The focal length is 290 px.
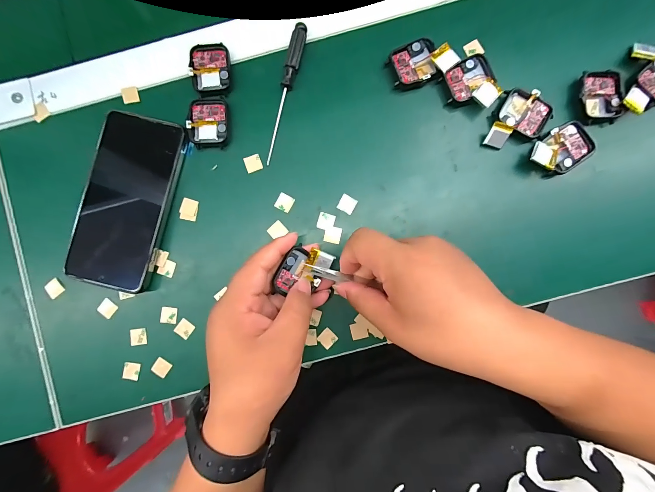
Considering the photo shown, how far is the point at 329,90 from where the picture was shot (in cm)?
28.3

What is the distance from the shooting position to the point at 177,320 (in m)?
0.28

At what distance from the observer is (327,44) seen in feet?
0.93

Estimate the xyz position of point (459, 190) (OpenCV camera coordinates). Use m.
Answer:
(0.125, -0.053, 0.280)

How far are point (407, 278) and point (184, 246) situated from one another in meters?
0.21

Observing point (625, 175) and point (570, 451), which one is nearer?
point (570, 451)

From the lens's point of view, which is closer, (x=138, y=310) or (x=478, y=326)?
(x=478, y=326)

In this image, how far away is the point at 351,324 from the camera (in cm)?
28.0

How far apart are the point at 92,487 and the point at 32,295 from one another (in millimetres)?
660

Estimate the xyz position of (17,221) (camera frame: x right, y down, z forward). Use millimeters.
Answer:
(-308, -25, 293)

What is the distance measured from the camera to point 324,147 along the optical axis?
284 mm

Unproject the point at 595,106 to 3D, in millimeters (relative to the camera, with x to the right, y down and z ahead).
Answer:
(249, -129, 273)

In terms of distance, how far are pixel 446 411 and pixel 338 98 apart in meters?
0.30

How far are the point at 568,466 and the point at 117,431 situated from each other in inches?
50.85

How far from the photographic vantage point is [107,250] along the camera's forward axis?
0.885ft

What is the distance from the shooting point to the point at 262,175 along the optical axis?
0.28 meters

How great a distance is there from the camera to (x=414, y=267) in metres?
0.19

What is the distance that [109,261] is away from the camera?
271 millimetres

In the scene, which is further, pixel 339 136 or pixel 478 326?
pixel 339 136

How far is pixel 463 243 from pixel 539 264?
75 mm

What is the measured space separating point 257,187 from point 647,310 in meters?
1.35
